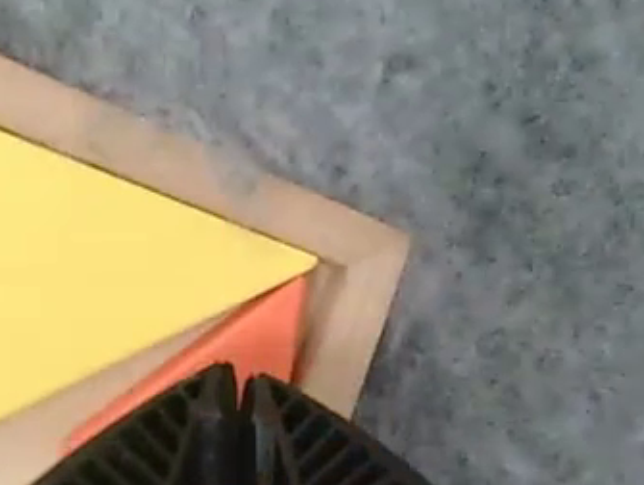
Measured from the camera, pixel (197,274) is 14.9 centimeters away.
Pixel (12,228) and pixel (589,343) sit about 11.5 centimeters from each other.
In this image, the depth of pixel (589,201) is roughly 18.0 centimeters.
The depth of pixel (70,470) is 10.3 centimeters.
